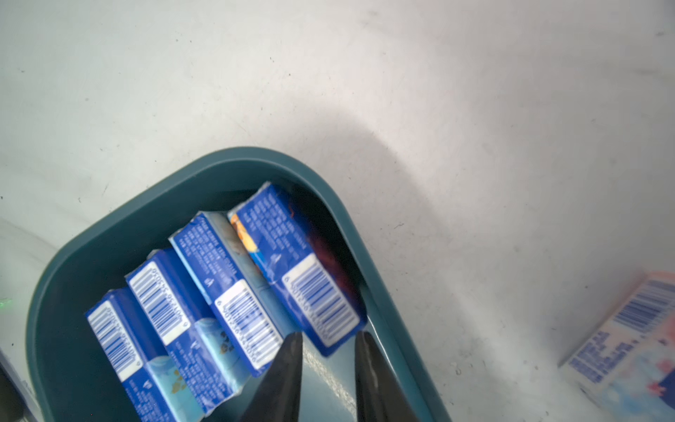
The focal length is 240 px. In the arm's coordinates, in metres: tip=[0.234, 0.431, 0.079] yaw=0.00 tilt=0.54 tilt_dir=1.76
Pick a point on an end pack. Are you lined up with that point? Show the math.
End pack: pixel (310, 278)
Going straight down, the gripper lands at: (332, 338)
Gap right in the picture ~ -0.010 m
Gap up in the picture ~ 0.023 m
Picture right, in the arm's axes = (cos(yaw), sin(yaw)) = (cos(0.00), sin(0.00)) = (1.000, 0.000)
Picture up, in the arm's axes = (-sin(yaw), cos(yaw)) = (0.000, 1.000)
Move = gap right * picture right + gap up * picture up = -0.010 * (1.000, 0.000) + 0.023 * (0.000, 1.000) = (-0.010, 0.023) m
Goal = tip + move = (0.234, 0.431) + (-0.010, 0.023) = (0.224, 0.454) m
Length of the move = sqrt((-0.010)**2 + 0.023**2) = 0.025 m
Lined up (within 0.02 m)? 0.025 >= 0.02, so no
